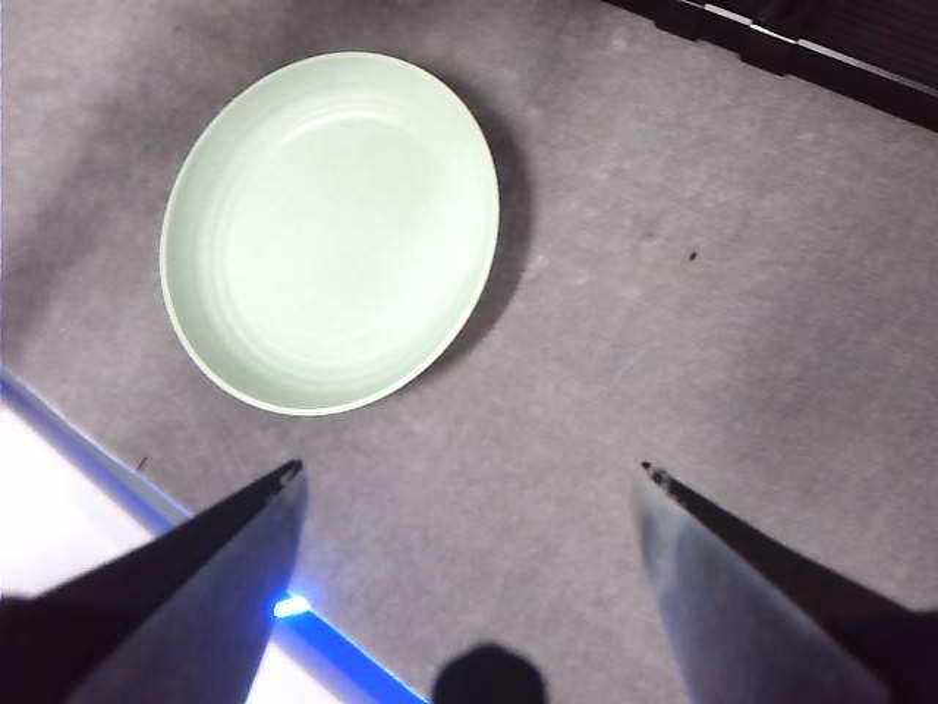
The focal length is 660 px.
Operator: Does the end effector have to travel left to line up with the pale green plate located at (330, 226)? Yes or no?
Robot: yes
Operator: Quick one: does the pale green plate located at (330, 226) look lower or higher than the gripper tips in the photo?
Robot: higher
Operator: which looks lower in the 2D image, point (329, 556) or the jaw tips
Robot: point (329, 556)
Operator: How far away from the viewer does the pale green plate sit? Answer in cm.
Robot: 37.8
